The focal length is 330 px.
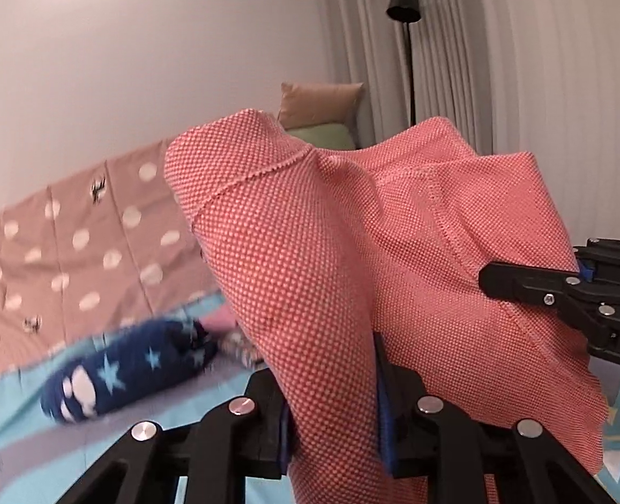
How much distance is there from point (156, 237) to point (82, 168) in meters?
0.477

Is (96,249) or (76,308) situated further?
(96,249)

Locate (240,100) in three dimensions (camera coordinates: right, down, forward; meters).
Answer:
(-0.317, -0.672, 1.344)

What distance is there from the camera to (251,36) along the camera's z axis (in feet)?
4.264

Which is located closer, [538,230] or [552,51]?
[538,230]

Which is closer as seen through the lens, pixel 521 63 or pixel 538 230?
pixel 538 230

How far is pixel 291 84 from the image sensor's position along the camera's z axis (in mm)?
1267

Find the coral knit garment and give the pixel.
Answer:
[342, 244]

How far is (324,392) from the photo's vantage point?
8.0 centimetres

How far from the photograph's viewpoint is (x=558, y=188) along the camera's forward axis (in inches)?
34.56

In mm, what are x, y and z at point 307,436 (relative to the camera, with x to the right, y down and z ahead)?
(-2, 49, 78)

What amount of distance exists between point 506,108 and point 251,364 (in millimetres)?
1132

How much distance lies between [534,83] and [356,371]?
1.182 meters

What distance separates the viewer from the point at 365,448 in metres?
0.079

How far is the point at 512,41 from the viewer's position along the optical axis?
0.795m

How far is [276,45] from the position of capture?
4.525 ft

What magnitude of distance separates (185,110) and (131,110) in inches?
9.19

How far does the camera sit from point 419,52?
3.632 feet
